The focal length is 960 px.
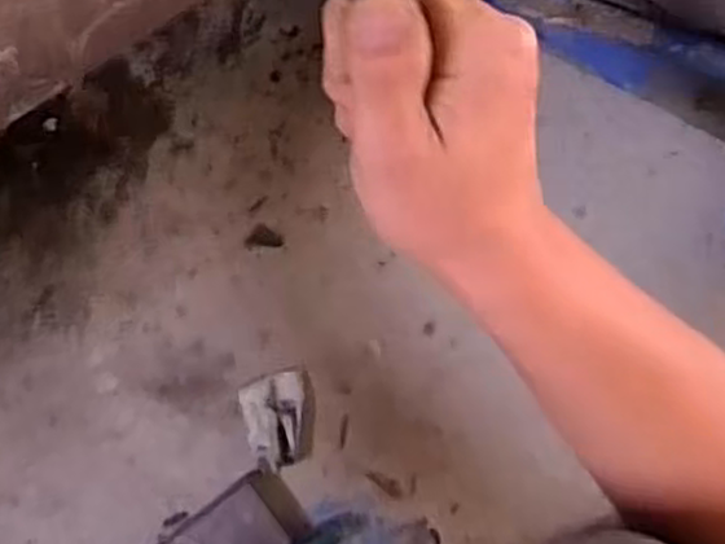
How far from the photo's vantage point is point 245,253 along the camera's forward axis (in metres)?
0.711

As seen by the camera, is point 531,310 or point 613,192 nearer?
point 531,310

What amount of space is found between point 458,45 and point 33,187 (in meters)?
0.476

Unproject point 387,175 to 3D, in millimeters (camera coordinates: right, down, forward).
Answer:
(6, -31, 308)

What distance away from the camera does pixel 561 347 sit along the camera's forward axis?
36.3cm

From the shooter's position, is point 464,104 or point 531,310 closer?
point 464,104

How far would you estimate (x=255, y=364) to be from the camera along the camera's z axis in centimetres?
70.3

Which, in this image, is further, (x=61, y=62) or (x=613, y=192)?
(x=613, y=192)

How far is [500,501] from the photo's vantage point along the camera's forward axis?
71.4 cm

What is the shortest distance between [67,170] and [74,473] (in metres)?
0.225

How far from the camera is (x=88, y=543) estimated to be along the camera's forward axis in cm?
68.6

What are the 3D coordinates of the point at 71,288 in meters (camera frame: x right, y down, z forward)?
(-0.218, 0.012, 0.694)

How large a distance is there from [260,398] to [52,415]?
0.155m

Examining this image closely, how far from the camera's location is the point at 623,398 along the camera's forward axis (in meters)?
0.372

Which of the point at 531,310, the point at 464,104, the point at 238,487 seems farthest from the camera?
the point at 238,487

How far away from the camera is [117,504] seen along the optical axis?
2.267ft

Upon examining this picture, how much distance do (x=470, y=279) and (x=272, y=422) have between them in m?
0.378

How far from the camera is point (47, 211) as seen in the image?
0.691 meters

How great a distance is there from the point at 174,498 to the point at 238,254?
0.184 meters

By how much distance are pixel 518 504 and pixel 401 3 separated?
20.22 inches

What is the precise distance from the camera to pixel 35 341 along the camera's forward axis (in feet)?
2.266

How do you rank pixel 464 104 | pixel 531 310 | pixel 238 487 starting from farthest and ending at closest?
pixel 238 487, pixel 531 310, pixel 464 104

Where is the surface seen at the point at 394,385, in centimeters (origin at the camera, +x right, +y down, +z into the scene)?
(1.9, 8.2, 71.7)
